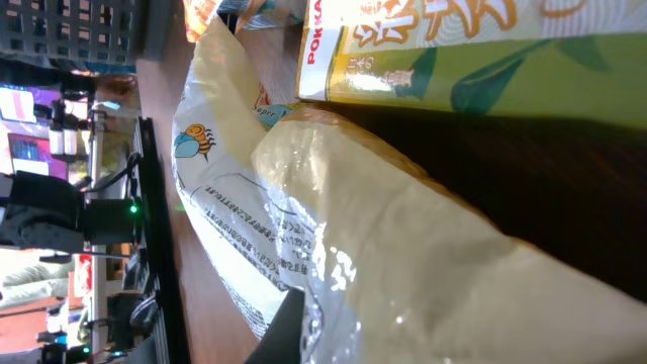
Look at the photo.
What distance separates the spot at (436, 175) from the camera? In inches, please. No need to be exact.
5in
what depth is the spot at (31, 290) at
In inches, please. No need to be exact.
84in
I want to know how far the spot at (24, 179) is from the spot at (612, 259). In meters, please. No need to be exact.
0.51m
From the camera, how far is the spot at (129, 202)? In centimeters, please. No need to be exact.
45cm
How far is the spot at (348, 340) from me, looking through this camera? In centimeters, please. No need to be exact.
6cm
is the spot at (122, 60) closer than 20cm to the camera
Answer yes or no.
no
